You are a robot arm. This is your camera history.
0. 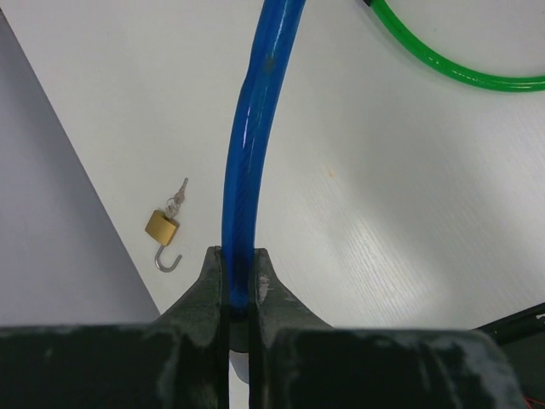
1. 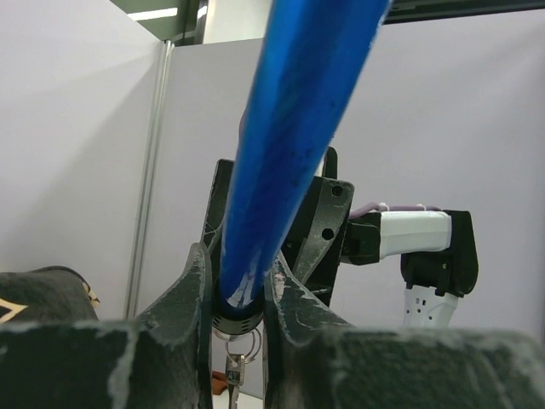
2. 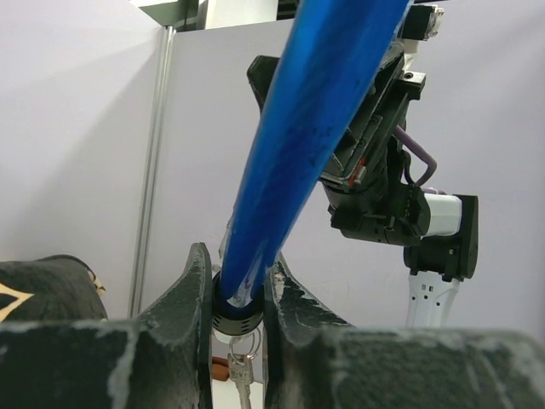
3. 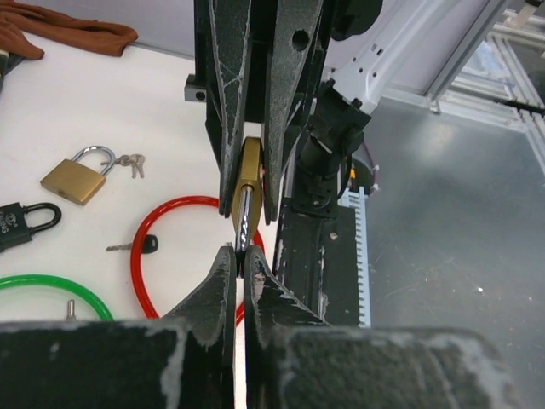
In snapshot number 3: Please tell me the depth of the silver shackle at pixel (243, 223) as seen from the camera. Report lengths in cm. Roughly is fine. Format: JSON {"answer_cm": 15}
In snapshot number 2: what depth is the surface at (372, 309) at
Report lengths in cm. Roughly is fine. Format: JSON {"answer_cm": 88}
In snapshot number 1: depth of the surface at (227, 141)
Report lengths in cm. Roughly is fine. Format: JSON {"answer_cm": 104}
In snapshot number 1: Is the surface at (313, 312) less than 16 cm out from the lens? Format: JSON {"answer": true}
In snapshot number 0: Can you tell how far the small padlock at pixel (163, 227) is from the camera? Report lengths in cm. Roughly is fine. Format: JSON {"answer_cm": 45}
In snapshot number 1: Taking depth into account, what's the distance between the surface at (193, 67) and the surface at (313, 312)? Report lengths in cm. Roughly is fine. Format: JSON {"answer_cm": 113}
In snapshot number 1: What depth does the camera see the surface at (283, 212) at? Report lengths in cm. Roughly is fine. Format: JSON {"answer_cm": 8}
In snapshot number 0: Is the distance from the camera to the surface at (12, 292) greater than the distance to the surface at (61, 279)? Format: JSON {"answer": false}
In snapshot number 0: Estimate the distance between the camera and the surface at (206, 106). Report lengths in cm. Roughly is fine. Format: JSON {"answer_cm": 43}
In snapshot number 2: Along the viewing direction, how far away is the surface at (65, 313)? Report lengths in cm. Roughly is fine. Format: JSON {"answer_cm": 62}
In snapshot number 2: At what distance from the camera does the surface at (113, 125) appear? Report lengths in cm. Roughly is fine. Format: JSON {"answer_cm": 96}
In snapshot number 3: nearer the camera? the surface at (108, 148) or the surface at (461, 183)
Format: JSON {"answer": "surface at (108, 148)"}
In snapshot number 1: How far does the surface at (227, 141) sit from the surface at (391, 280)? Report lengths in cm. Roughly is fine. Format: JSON {"answer_cm": 56}
